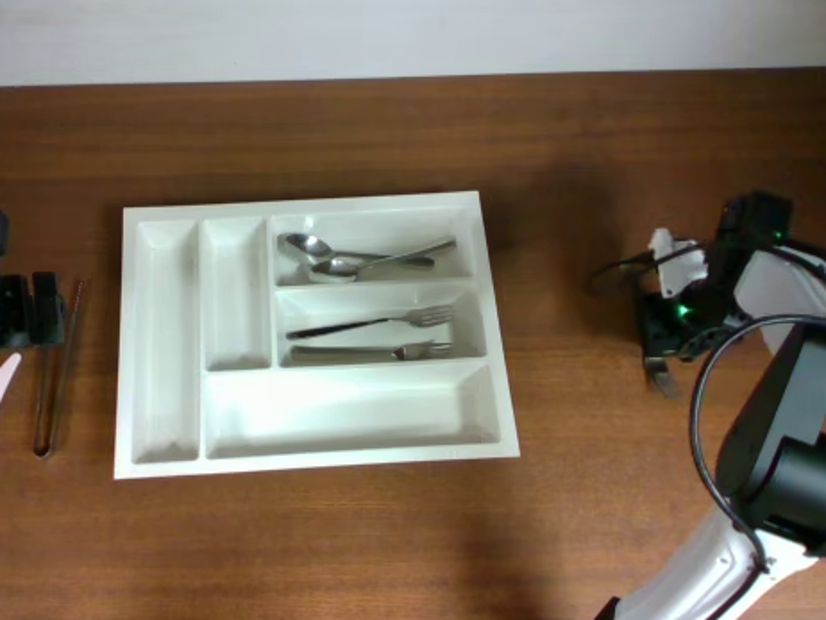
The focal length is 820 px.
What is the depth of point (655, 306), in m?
0.872
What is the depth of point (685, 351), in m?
0.864
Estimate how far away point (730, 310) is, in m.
0.763
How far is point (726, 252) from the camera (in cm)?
71.2
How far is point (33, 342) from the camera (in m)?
0.726
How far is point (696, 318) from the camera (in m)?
0.822
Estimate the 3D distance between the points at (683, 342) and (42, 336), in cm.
64.8
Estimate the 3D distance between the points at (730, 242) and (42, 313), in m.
0.613
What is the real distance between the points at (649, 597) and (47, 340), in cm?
55.5
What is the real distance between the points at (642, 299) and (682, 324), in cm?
5.1
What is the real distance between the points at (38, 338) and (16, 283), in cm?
5.5
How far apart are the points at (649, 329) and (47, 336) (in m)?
0.611
